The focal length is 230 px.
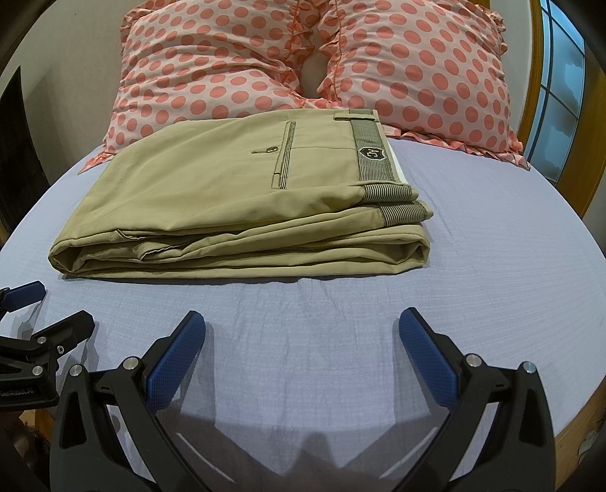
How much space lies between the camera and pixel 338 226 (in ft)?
0.429

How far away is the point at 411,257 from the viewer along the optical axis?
0.453 ft

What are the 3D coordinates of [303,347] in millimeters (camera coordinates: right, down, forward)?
(0, 50, 106)

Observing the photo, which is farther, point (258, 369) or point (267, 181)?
point (267, 181)

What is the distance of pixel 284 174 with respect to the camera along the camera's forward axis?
0.171 meters

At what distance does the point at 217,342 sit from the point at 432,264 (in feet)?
0.463

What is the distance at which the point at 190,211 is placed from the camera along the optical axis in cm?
13.8

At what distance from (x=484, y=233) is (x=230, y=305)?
21.3cm

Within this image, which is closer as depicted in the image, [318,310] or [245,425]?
[245,425]

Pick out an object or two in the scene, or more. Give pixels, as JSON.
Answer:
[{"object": "window", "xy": [561, 83]}]

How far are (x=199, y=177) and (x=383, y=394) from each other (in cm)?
20.1

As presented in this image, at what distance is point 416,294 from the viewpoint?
125 millimetres

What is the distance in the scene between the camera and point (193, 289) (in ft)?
0.419

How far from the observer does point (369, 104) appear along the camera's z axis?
29.5cm

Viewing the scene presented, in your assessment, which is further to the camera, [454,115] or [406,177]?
[454,115]

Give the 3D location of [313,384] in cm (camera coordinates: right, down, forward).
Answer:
(0.5, 6.4, 9.3)

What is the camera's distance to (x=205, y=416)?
7.9 centimetres

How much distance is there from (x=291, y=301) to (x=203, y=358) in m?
0.057
